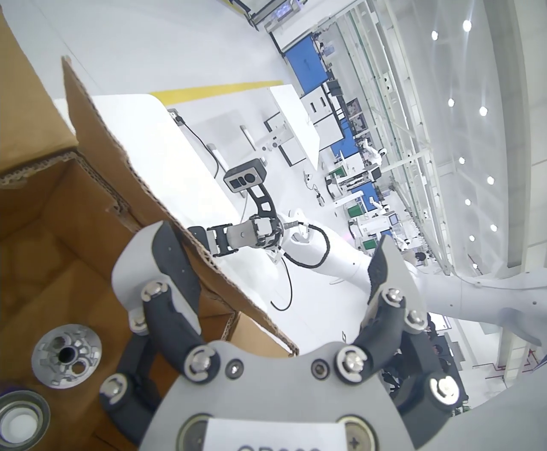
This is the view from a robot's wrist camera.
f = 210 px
### whats closer to the camera the metal disc at (69, 355) or the spot at (414, 393)
spot at (414, 393)

### Is the distance from the camera to the spot at (475, 102) greater than the distance to the spot at (222, 26)?
Yes

### need distance the metal disc at (69, 355) to the spot at (496, 136)
I need it in metres. Number only.
6.03

### Say which is nearer to the lens: the spot at (387, 75) or the spot at (213, 174).
spot at (213, 174)

### Distance of the spot at (304, 179) from the lens, in metres? Number only.
3.41

### how about the spot at (496, 136), is it farther than 6 metres from the camera
No

